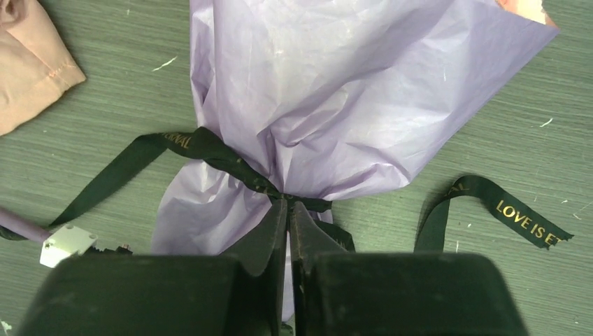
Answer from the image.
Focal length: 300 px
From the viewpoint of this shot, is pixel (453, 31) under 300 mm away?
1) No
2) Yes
2
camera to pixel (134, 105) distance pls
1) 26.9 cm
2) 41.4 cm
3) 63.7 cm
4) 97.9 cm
1
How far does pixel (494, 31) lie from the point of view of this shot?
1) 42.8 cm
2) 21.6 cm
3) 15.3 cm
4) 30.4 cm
3
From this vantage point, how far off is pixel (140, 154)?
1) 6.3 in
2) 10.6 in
2
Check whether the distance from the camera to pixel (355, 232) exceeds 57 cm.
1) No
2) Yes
1
